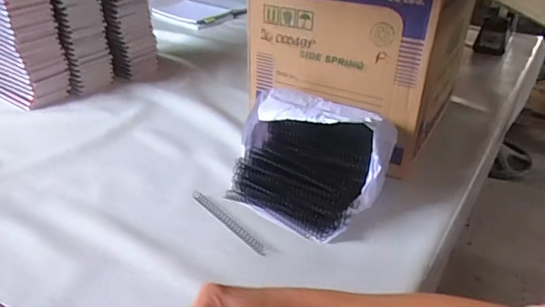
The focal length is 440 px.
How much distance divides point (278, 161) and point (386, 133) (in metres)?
0.149

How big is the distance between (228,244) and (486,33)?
0.867m

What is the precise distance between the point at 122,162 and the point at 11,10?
32.7 cm

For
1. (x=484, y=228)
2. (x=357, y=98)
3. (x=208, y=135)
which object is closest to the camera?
(x=357, y=98)

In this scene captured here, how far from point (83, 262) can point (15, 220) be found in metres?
0.135

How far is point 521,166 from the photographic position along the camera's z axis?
6.780 ft

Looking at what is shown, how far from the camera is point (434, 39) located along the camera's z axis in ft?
1.843

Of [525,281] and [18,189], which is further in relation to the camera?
[525,281]

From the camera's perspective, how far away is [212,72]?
1.001 meters

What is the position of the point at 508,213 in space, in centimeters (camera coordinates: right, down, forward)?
(91.4, 23.2, 175.2)

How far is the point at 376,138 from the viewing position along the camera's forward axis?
1.811ft

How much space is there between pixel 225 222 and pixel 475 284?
1.204 m

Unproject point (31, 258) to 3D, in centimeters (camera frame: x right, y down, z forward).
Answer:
(-29.3, 12.8, 52.4)

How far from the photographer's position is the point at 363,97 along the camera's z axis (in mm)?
637

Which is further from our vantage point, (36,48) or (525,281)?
(525,281)

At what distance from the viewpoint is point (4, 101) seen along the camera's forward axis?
85.4 cm

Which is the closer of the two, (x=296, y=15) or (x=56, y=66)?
(x=296, y=15)

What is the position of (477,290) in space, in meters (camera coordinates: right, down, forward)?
(0.669, 0.449, 1.469)

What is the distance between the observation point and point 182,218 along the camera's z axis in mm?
594

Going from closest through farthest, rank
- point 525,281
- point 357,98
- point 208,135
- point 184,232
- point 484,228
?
1. point 184,232
2. point 357,98
3. point 208,135
4. point 525,281
5. point 484,228

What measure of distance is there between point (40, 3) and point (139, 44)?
217mm

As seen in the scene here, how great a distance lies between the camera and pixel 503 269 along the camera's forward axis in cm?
154.4

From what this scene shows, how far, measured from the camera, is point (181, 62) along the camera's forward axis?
1.040 meters
